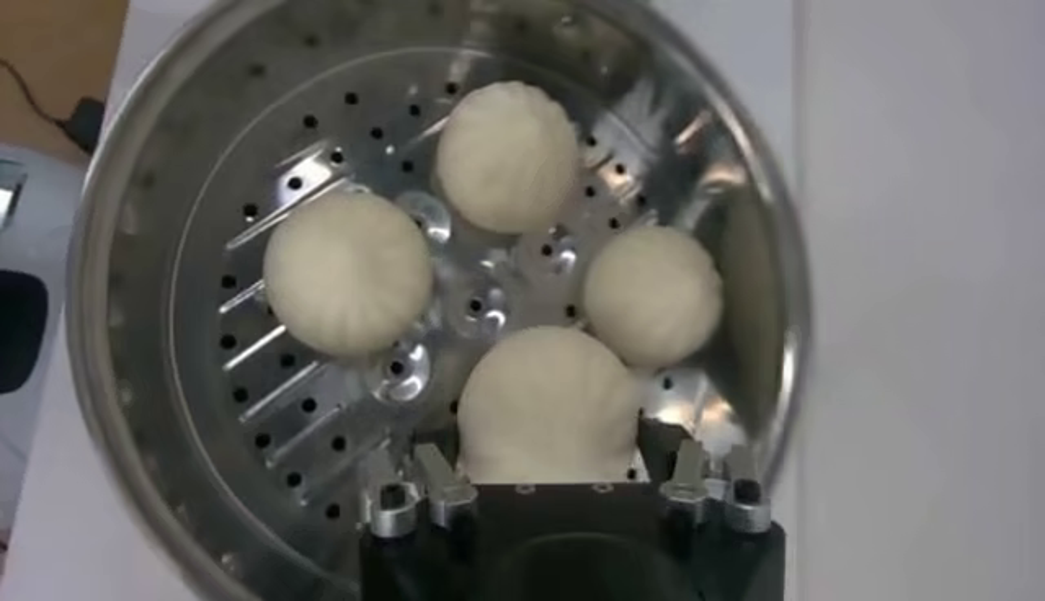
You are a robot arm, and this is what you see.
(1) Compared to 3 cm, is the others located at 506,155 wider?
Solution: Yes.
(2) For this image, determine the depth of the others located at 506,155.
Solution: Maybe 9.8 in.
